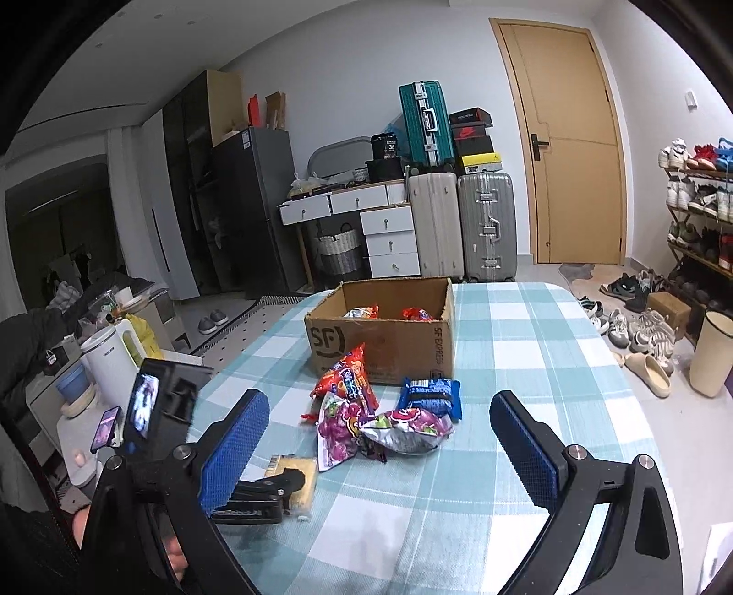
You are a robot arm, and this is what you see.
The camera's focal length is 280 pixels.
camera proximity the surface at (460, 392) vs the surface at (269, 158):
the surface at (460, 392)
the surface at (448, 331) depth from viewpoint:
1 ft
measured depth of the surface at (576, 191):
5 ft
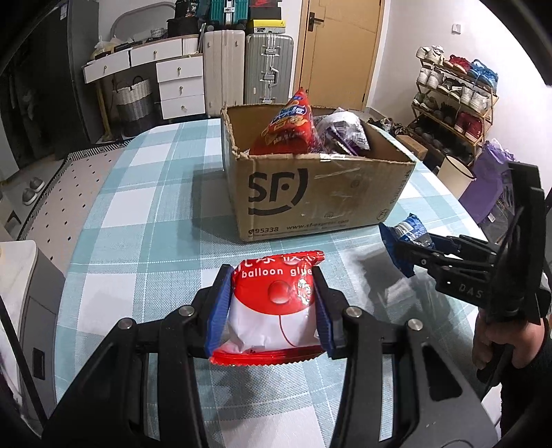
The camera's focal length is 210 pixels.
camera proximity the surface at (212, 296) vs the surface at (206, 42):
the surface at (212, 296)
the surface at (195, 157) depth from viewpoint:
1 ft
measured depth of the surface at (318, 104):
7 ft
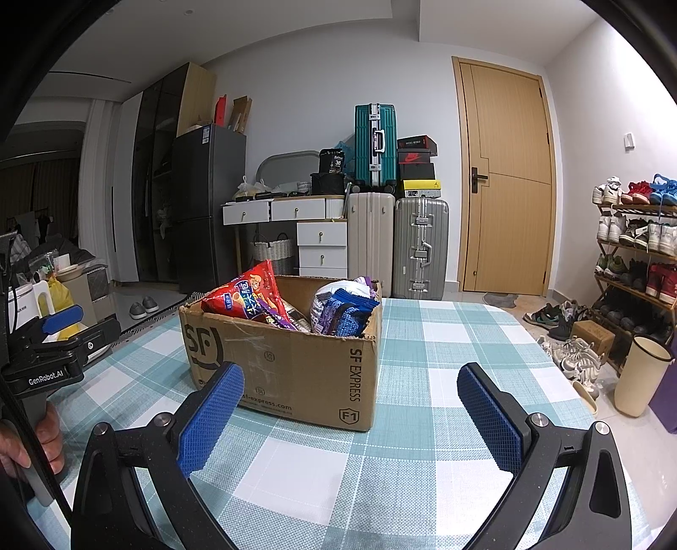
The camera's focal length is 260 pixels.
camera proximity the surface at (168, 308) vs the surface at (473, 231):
the surface at (168, 308)
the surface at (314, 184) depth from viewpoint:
5 ft
